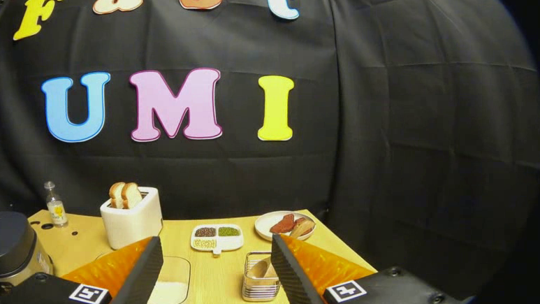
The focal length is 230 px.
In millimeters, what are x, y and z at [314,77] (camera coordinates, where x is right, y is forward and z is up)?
(232, 1036, 402)

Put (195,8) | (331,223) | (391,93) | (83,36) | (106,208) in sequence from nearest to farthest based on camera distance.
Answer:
1. (106,208)
2. (83,36)
3. (195,8)
4. (391,93)
5. (331,223)

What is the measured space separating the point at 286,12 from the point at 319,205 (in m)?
1.135

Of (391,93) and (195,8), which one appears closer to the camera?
(195,8)

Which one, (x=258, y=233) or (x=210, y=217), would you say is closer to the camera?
(x=258, y=233)

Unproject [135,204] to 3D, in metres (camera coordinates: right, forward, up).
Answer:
(-0.354, 0.509, -0.169)

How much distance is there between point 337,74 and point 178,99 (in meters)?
0.827

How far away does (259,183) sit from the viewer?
970 millimetres

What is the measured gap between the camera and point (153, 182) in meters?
0.774

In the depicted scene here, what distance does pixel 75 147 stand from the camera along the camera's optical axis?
0.616m

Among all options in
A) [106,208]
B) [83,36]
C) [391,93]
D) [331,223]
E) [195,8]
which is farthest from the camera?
[331,223]

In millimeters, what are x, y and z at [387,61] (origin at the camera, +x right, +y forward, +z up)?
(600, 897, 464)

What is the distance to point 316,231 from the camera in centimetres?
69.8

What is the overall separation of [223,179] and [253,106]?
0.368m

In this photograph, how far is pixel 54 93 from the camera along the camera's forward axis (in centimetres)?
53.7

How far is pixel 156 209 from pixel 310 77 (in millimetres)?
924

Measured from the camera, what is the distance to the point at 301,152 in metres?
1.046

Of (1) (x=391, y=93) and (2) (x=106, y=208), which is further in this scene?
(1) (x=391, y=93)

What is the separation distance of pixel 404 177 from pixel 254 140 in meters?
0.704

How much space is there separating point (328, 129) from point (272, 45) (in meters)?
0.530

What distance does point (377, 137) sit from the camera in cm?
97.4

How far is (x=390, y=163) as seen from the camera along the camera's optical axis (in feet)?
3.026

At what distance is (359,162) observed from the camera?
1.046m
